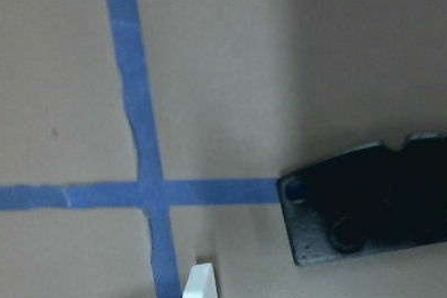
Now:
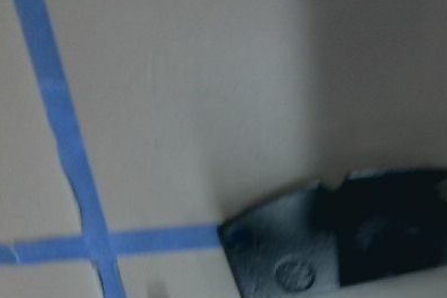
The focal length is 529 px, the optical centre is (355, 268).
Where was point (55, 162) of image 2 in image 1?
[118, 105]
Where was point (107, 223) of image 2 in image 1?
[164, 171]
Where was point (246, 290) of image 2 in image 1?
[298, 248]
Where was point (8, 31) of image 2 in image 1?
out of view
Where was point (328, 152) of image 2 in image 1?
[389, 114]
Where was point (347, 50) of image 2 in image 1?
[417, 15]
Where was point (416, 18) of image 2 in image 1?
out of view
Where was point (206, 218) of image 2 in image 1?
[264, 172]
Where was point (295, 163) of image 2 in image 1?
[356, 123]
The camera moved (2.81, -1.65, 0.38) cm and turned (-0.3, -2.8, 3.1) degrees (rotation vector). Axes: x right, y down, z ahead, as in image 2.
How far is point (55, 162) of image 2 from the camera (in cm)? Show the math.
In image 1: (118, 105)
Lens distortion: small
Without the rotation = (118, 105) rotated by (0.3, 2.8, -3.1) degrees = (140, 117)
Parallax in x = 140 - 55 = 85 px
Pixels from centre = 140 - 355 = -215 px
Depth = (focal length · move right - pixels from centre · move ahead) / parallax = (529 · 2.81 - (-215) · 0.38) / 85 = (1486.49 - (-81.7)) / 85 = 1568.19 / 85 = 18.4 cm
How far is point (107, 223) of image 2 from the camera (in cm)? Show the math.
In image 1: (164, 171)
Lens distortion: small
Without the rotation = (164, 171) rotated by (0.3, 2.8, -3.1) degrees = (188, 179)
Parallax in x = 188 - 107 = 81 px
Pixels from centre = 188 - 355 = -167 px
Depth = (focal length · move right - pixels from centre · move ahead) / parallax = (529 · 2.81 - (-167) · 0.38) / 81 = (1486.49 - (-63.46)) / 81 = 1549.95 / 81 = 19.1 cm
